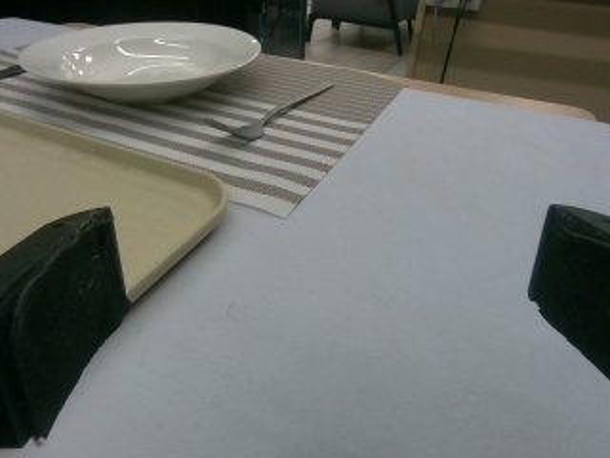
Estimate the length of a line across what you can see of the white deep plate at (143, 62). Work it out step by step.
Real span ≈ 19.1 cm
Opposite edges: (20, 62), (250, 62)
Apparent span = 250 − 20 = 230 px
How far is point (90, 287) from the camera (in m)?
0.073
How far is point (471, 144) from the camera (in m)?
0.322
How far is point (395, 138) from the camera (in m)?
0.328
